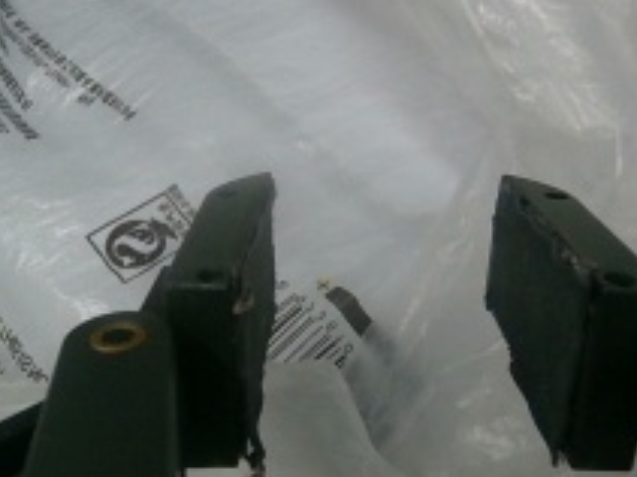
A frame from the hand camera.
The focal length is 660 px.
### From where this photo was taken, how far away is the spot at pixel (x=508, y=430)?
around 10.5 cm

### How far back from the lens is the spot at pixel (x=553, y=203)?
around 9.1 cm

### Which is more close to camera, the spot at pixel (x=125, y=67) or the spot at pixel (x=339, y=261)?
the spot at pixel (x=339, y=261)

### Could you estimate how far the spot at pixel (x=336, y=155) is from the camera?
around 16.7 cm

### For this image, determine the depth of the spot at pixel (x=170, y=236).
around 15.2 cm

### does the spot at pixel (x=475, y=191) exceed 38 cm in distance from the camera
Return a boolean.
false

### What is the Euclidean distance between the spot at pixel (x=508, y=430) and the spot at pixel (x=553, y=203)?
around 3.7 cm

